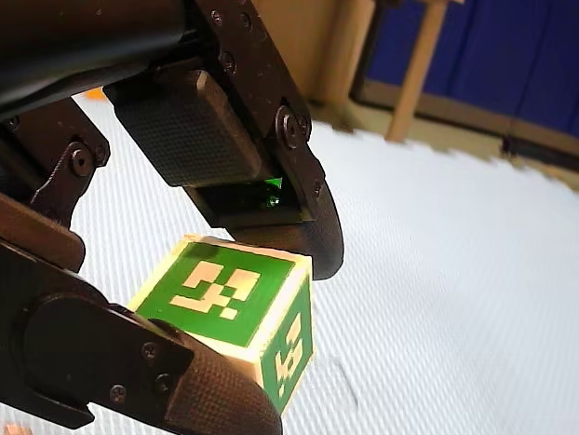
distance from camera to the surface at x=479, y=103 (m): 2.89
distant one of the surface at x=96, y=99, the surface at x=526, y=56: surface at x=526, y=56
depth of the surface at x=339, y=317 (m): 0.33
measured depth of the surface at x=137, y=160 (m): 0.44
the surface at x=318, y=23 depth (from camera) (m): 2.42
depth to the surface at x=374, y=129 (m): 2.52
